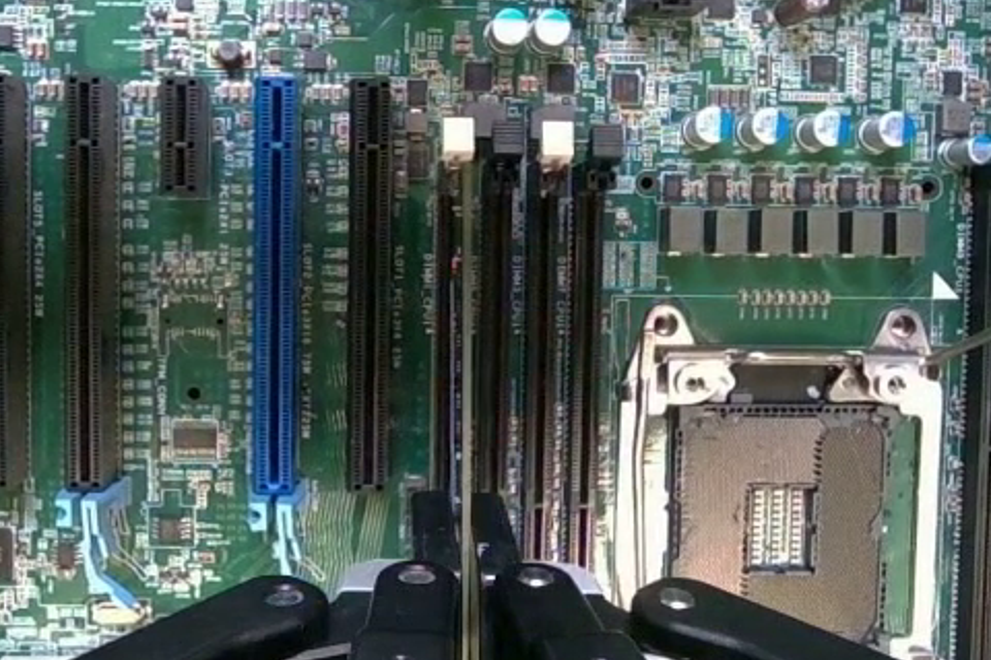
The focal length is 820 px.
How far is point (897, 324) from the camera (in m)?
0.19
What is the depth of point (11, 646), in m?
0.19
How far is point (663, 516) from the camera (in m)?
0.19
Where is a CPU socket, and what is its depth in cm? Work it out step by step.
Location: (781, 506)
Edge pixels: (617, 484), (939, 490)
Span in the image = √((939 − 617)² + (490 − 484)²) = 322 px
True span ≈ 7.7 cm
Distance from the camera = focal length × true span ÷ span in the image = 820 × 7.7 ÷ 322 = 19.6 cm
